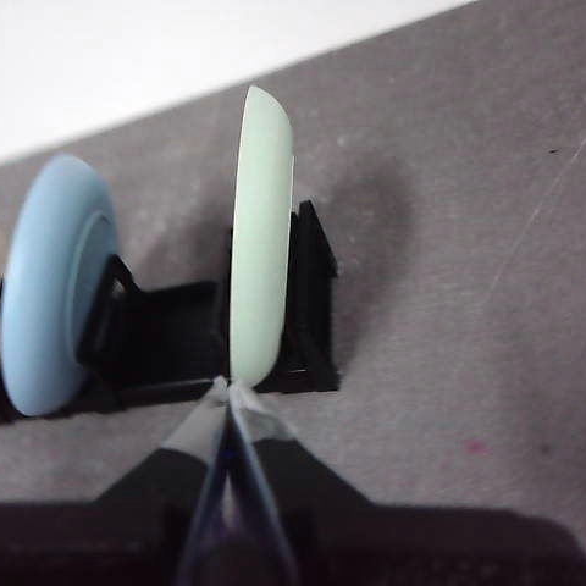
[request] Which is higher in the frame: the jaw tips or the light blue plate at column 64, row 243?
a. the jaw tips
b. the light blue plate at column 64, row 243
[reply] b
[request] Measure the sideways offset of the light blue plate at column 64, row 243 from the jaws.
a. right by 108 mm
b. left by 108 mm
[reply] b
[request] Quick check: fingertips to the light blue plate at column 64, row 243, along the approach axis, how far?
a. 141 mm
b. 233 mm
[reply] b
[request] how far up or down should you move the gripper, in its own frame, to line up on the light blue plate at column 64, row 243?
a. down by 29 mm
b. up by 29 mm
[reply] a
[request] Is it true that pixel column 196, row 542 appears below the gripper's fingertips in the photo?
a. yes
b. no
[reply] a
